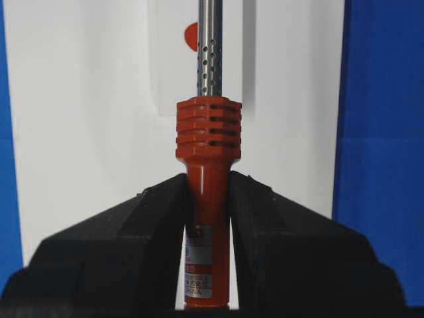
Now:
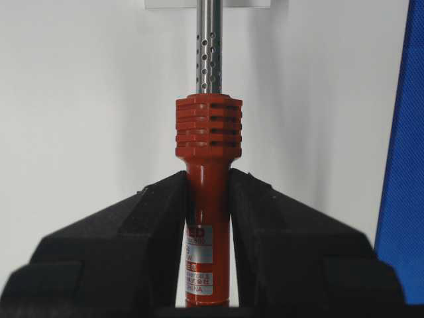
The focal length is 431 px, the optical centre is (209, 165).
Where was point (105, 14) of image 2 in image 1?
[132, 117]
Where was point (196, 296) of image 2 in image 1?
[195, 299]
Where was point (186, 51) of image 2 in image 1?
hidden
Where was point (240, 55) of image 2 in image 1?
hidden
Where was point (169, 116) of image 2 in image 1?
hidden
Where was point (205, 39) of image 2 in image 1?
moved
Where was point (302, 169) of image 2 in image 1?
hidden
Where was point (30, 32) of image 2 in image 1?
[81, 129]
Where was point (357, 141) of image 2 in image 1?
[311, 205]
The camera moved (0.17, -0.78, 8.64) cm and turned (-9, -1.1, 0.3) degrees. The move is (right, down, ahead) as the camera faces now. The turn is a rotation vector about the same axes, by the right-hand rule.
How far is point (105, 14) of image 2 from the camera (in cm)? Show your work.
Match in image 1: (132, 117)
Lens distortion: small
Corrected for the turn = (132, 117) rotated by (9, 1.1, -0.3) degrees = (138, 47)
Shift in x = 138 - 105 = 33 px
Pixels from centre = 138 - 209 = -71 px
Depth = (focal length * move right - pixels from centre * move ahead) / shift = (431 * 0.17 - (-71) * 8.64) / 33 = (73.27 - (-613.44)) / 33 = 686.71 / 33 = 20.8 cm
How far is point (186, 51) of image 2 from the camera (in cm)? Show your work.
Match in image 1: hidden, so can't triangulate
Depth by eye ≈ 20.9 cm
